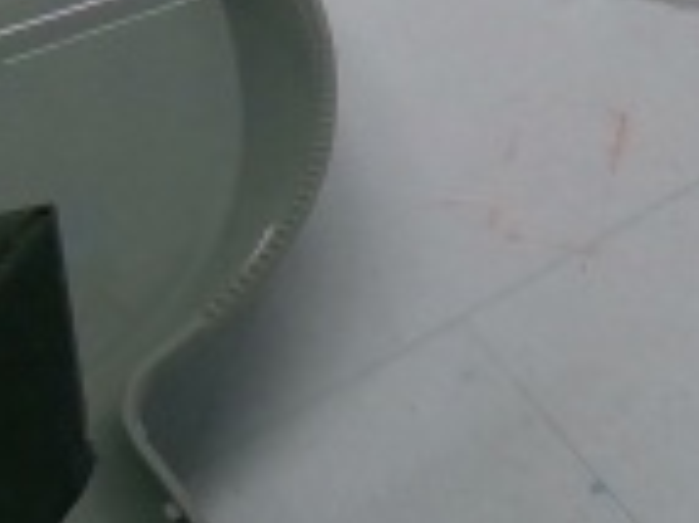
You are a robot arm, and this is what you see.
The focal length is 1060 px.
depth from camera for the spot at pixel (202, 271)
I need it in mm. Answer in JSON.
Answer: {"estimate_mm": 207}
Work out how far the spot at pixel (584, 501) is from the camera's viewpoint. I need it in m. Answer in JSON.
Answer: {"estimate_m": 0.183}
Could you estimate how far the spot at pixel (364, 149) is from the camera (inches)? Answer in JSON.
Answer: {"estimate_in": 9.2}
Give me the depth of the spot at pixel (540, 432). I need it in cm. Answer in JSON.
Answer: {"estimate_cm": 19.2}
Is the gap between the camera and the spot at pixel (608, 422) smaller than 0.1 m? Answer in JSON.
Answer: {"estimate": false}
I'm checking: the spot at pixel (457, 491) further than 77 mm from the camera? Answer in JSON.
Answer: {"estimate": true}
